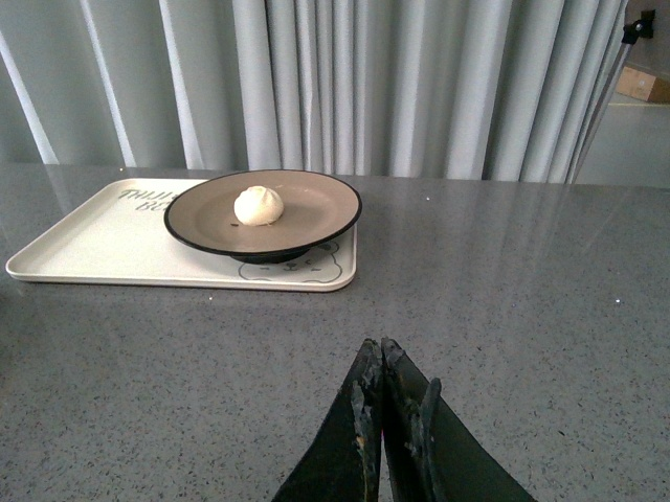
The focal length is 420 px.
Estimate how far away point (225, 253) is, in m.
0.388
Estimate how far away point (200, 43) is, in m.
0.606
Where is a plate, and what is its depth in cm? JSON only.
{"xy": [321, 206], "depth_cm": 51.7}
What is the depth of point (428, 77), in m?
0.608
